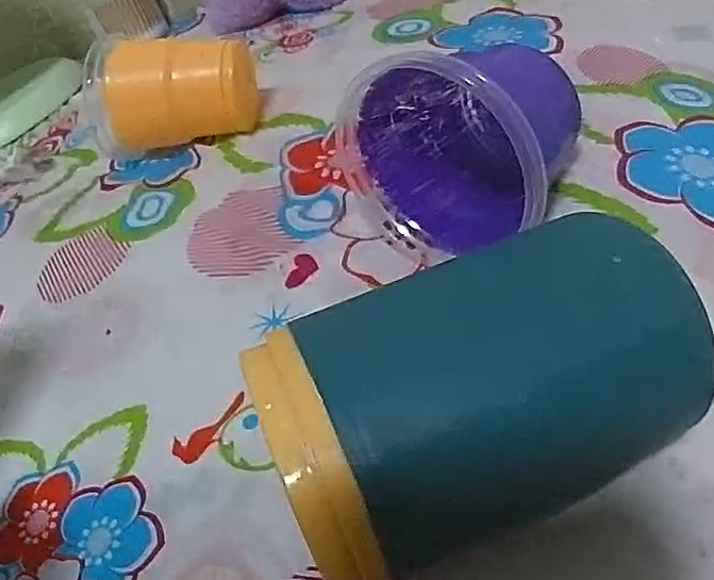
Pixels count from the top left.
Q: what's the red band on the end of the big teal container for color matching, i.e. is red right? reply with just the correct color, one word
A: Yellow
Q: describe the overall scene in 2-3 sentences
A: Three cup-like containers lie on their sides on a white cloth printed with colorful flowers and leaves. The teal one is in front, with a purple one and an orange one behind it. A pale green rounded object and a soft-looking purple item are partly visible along the far edges.
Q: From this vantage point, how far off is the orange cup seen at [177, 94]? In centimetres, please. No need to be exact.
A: Roughly 32 cm
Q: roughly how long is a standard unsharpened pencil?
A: A standard unsharpened pencil is about 19 cm (7.5 inches) long.
